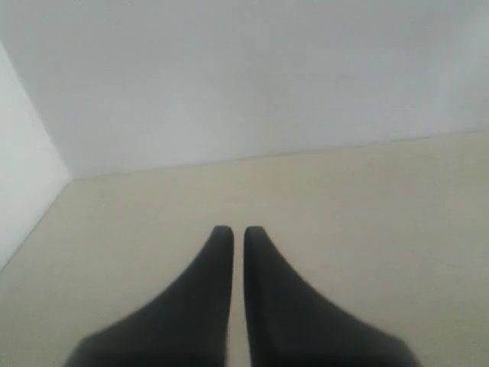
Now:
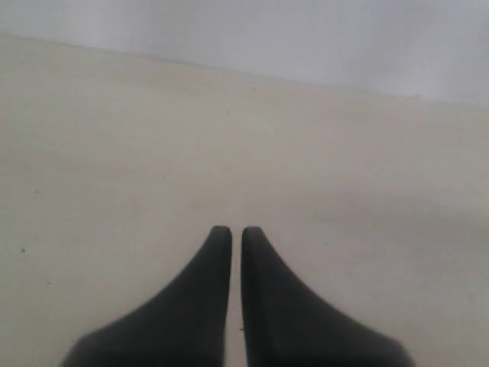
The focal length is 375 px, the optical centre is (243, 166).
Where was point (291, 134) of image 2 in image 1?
[435, 224]
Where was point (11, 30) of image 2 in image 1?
[143, 168]
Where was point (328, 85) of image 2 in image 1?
[462, 140]
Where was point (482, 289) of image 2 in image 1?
out of view
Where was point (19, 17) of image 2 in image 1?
[147, 157]
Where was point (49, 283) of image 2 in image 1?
out of view
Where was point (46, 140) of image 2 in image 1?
hidden
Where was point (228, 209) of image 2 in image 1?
hidden
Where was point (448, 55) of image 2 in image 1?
out of view
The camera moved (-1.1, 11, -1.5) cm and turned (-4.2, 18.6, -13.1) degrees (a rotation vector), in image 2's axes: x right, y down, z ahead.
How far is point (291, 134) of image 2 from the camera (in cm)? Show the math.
In image 1: (435, 224)
Lens distortion: small
With the camera's turn undone = (435, 224) rotated by (4.2, -18.6, 13.1) degrees = (286, 216)
Disparity in y = 216 − 134 = 82 px
Pixels from centre = 216 − 166 = 50 px
Depth = (focal length × move down − pixels from centre × move ahead) / disparity = (375 × 11 − 50 × (-1.5)) / 82 = (4125 − (-75)) / 82 = 4200 / 82 = 51.2 cm
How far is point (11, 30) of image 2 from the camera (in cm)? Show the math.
In image 1: (143, 168)
Lens distortion: small
With the camera's turn undone = (143, 168) rotated by (4.2, -18.6, 13.1) degrees = (1, 97)
Disparity in y = 97 − 30 = 67 px
Pixels from centre = 97 − 166 = -69 px
Depth = (focal length × move down − pixels from centre × move ahead) / disparity = (375 × 11 − (-69) × (-1.5)) / 67 = (4125 − 103.5) / 67 = 4021.5 / 67 = 60.0 cm
